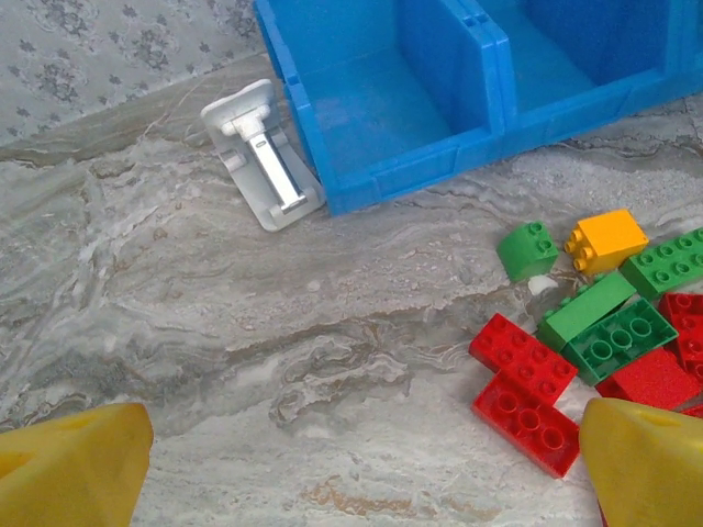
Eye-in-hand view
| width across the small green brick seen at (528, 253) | 4.0 cm |
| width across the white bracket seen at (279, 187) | 6.6 cm |
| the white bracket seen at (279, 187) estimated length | 11.3 cm |
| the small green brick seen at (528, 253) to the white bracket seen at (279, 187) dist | 20.8 cm |
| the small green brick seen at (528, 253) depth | 31.8 cm |
